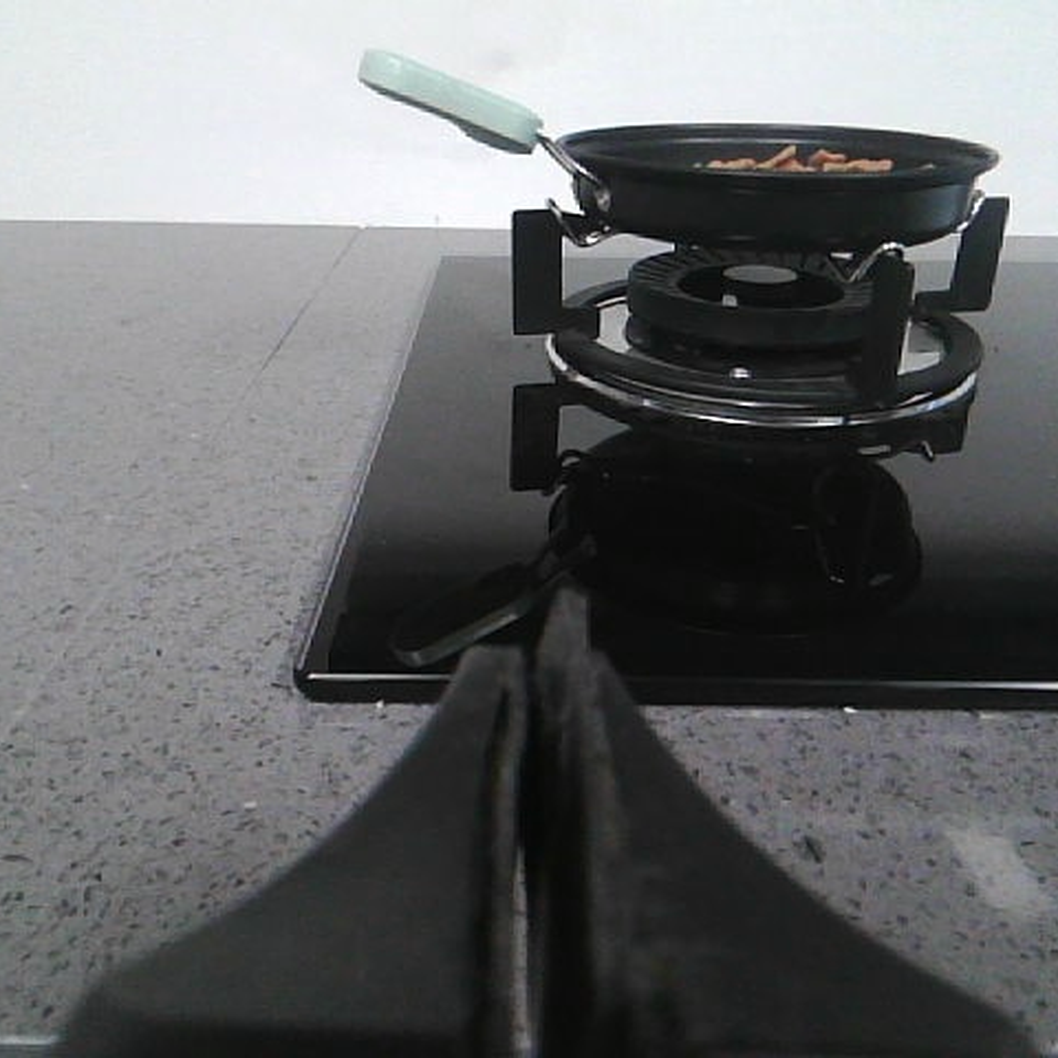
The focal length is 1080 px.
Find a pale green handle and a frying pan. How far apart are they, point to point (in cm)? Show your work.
Pale green handle: at (488, 115), depth ≈ 36.6 cm
Frying pan: at (644, 181), depth ≈ 36.9 cm
Offset in the image plane ≈ 5.7 cm
Depth offset = 36.9 - 36.6 = 0.3 cm
Straight-line distance = √(offset in the image plane² + depth offset²) = √(5.7² + 0.3²) = 5.7 cm
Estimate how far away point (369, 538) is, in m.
0.313
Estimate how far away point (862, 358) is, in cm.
39.4
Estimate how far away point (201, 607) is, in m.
0.284
